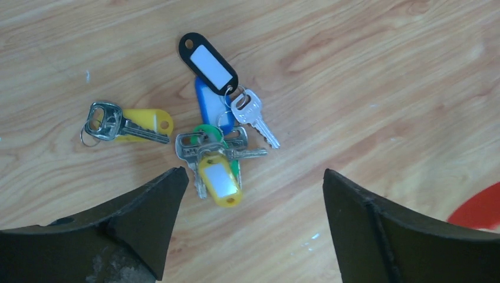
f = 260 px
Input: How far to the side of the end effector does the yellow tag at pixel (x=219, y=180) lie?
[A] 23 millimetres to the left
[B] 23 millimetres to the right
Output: [A]
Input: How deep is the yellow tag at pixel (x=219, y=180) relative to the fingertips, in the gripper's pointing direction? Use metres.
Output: 0.011 metres.
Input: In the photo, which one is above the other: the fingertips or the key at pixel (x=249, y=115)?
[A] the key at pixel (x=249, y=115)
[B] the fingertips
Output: [A]
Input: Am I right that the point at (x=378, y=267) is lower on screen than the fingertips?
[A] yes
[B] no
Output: [A]
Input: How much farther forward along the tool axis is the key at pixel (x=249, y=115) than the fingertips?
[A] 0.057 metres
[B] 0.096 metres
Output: [A]
